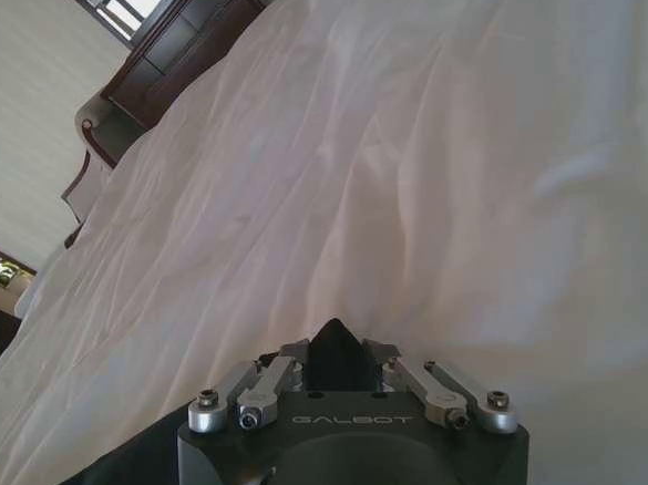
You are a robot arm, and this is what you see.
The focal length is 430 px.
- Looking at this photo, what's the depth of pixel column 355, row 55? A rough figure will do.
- 45 centimeters.
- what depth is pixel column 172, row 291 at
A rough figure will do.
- 42 centimeters.
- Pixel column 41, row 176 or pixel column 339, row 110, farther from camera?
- Pixel column 41, row 176.
